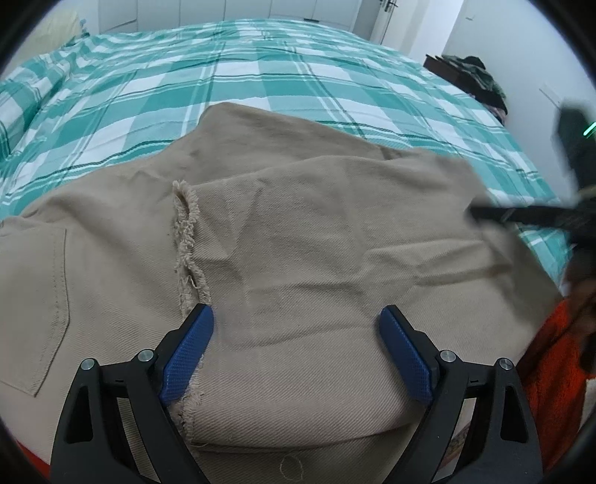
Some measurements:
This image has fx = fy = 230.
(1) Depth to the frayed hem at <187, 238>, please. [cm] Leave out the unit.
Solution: 11
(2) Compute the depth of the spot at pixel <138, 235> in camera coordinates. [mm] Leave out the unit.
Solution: 120
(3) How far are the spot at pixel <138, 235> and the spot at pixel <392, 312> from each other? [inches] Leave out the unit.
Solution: 6
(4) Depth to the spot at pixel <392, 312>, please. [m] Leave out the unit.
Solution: 0.10
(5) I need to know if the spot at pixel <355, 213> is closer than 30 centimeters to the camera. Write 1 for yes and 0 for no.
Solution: 1
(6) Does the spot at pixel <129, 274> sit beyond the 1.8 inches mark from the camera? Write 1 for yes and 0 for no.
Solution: 1
